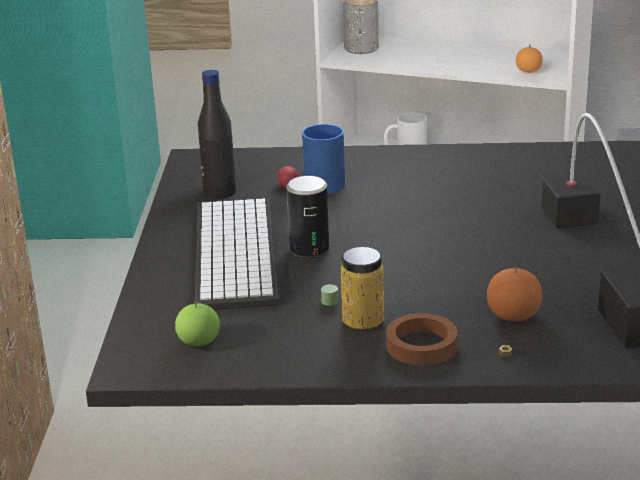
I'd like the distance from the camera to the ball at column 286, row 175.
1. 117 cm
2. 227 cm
2

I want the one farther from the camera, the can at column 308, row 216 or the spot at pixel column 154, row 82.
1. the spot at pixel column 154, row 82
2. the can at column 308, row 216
1

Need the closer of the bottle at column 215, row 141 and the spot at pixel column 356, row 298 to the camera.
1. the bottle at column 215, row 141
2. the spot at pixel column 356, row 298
2

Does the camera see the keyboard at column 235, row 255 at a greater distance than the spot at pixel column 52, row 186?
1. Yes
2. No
2

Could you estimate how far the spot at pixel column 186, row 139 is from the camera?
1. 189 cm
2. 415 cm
2

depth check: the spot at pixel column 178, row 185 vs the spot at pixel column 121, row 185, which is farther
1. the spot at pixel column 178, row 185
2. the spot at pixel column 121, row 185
2

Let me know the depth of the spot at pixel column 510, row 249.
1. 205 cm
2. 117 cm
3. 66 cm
1

